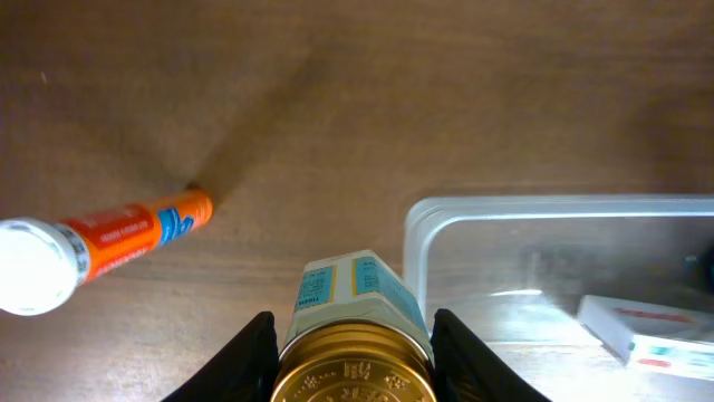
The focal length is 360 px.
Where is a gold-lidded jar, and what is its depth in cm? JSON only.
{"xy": [353, 361], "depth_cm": 7.0}
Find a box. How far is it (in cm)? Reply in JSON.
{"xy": [658, 335], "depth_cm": 21.5}
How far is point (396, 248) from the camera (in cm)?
26.6
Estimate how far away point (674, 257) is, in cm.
26.2
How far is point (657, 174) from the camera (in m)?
0.255
